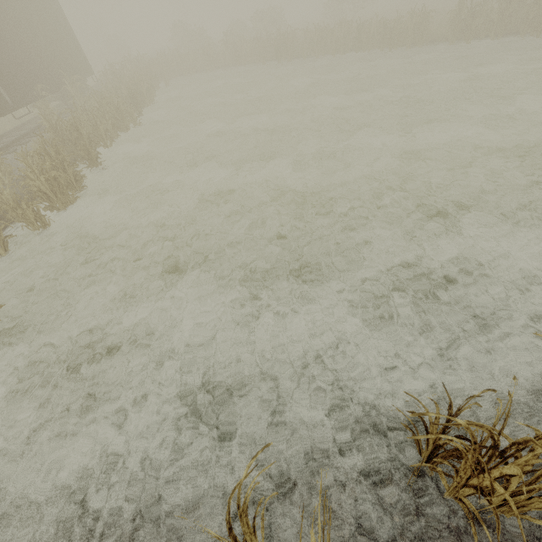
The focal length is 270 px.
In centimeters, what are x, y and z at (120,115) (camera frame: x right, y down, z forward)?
(-701, -725, 1264)

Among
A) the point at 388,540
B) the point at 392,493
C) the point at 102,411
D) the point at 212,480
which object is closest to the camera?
the point at 388,540

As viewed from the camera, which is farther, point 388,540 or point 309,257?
point 309,257

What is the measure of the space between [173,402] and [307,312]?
226cm

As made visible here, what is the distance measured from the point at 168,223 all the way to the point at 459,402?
681 cm

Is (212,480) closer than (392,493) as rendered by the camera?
No

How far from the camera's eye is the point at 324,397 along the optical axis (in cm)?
325

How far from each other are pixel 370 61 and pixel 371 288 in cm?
1832

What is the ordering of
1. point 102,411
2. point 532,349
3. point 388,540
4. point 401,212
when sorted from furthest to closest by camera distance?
point 401,212 > point 102,411 > point 532,349 > point 388,540

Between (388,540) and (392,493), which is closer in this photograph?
(388,540)

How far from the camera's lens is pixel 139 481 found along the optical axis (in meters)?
2.91

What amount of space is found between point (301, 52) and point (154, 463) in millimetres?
24759

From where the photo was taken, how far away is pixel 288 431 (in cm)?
303

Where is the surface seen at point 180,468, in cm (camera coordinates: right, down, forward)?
(-97, 213, 293)

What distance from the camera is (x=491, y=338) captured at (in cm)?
344

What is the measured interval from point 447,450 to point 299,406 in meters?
1.55

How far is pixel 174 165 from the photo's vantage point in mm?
9977

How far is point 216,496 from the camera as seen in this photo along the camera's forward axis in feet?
8.87

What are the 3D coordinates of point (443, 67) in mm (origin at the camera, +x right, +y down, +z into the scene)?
(8416, -9946, 13234)

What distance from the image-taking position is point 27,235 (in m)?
7.61

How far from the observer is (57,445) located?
11.0ft

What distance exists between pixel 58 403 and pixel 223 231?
14.0 feet

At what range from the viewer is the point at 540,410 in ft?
9.12
